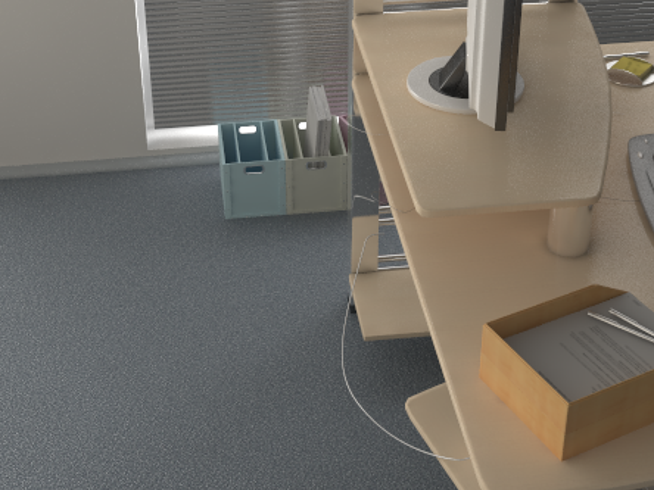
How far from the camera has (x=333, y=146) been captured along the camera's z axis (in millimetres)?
4109

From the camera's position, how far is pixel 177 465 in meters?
3.09

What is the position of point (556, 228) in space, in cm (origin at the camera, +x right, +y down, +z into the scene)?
(43, -3, 249)

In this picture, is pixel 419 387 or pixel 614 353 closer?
pixel 614 353

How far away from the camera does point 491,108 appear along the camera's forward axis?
2.48 metres

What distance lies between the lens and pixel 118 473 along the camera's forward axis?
3.07 meters

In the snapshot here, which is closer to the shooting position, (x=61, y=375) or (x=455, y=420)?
(x=455, y=420)

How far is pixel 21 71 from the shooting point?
394 cm

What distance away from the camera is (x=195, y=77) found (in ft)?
13.5

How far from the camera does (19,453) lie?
10.2 feet

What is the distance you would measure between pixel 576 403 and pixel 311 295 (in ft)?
5.48

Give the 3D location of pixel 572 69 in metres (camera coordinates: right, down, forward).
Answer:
(0.53, -0.38, 2.80)

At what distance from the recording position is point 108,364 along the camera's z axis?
11.1 ft

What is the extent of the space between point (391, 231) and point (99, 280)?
86 cm

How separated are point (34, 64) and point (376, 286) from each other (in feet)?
4.32

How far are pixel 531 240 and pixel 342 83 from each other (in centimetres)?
175

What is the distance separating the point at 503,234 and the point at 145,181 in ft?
5.88

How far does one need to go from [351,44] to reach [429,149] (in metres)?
0.66

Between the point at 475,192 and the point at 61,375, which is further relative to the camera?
the point at 61,375

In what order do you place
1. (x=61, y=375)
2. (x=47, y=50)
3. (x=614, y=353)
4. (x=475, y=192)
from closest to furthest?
(x=614, y=353)
(x=475, y=192)
(x=61, y=375)
(x=47, y=50)

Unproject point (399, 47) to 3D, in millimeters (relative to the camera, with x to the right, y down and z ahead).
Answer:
(163, -440, 2892)

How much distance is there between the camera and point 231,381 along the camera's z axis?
131 inches

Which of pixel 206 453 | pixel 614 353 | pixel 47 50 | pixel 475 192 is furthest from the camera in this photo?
pixel 47 50
